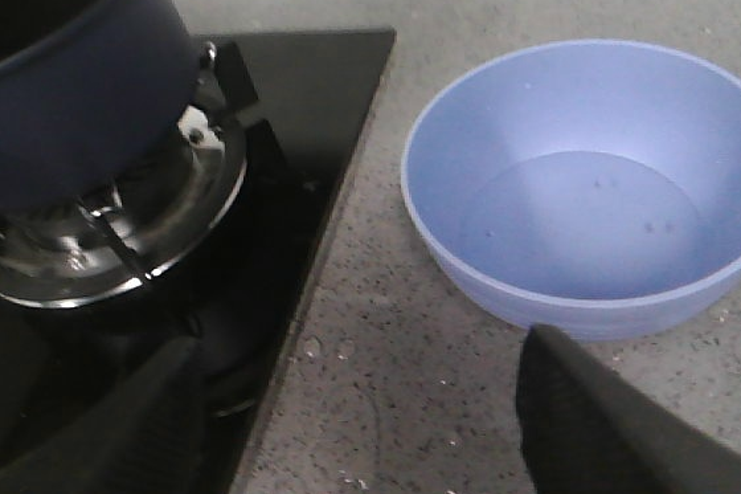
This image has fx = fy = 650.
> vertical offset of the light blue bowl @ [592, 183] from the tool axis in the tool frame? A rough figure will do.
35 millimeters down
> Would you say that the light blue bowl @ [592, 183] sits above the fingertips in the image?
yes
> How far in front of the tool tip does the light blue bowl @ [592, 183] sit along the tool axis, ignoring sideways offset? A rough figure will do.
208 millimeters
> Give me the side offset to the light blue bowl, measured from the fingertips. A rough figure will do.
117 millimeters to the right
